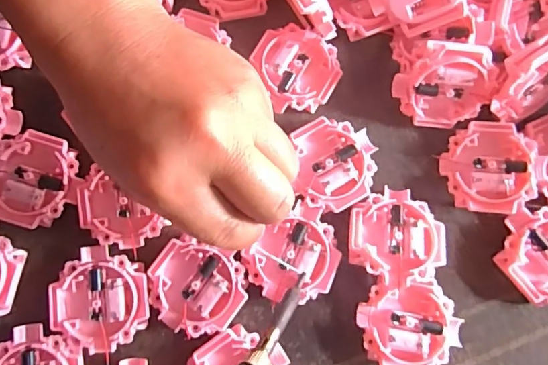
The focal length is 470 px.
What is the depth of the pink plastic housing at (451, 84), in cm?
27.0
